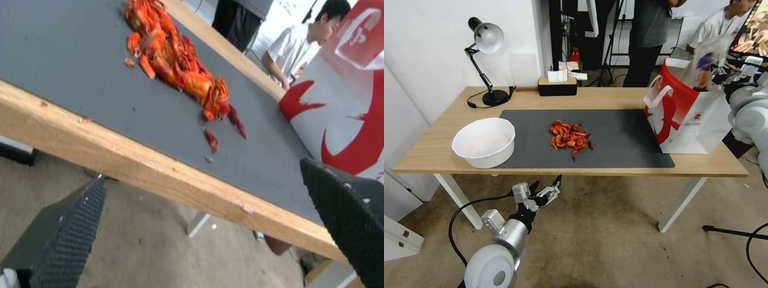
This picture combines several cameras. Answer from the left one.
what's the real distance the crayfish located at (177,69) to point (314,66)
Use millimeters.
467 mm
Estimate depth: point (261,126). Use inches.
17.7 in
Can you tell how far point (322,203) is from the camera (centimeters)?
10.9 cm
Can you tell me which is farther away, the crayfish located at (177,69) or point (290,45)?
Point (290,45)
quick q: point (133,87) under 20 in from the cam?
Yes
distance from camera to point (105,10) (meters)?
0.311 m
